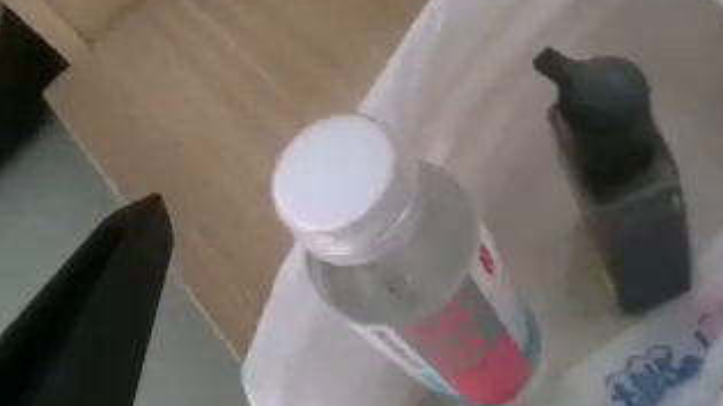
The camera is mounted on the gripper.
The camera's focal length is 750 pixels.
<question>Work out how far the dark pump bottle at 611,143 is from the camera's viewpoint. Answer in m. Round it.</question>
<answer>~0.26 metres</answer>
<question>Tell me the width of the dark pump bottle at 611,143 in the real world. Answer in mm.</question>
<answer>~35 millimetres</answer>
